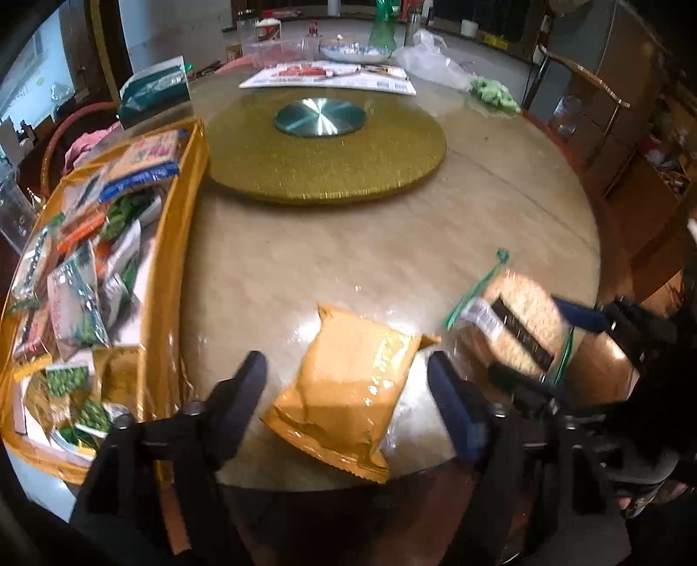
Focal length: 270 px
- distance the spot at pixel x=315, y=400 and the spot at pixel x=270, y=307
(in inches) Number only.
= 3.8
- How distant is the spot at pixel x=252, y=94 from the spot at pixel x=214, y=219? (in inches) Number only.
= 11.2
- Which has the larger distance to the camera, the spot at pixel x=270, y=307 or the spot at pixel x=387, y=64?
= spot at pixel x=387, y=64
- What is the distance between the spot at pixel x=387, y=64 and the spot at pixel x=569, y=306, measured point to point? (in inches) Number only.
= 24.9
- The spot at pixel x=214, y=219 closer than 21 in to the lens? Write 1 for yes and 0 for no.
= 1
- Which of the spot at pixel x=315, y=400 and the spot at pixel x=252, y=94 is at the greater distance from the camera?
= spot at pixel x=252, y=94
- How far does the camera sit from the spot at pixel x=260, y=431? (in inches) Number only.
= 5.6
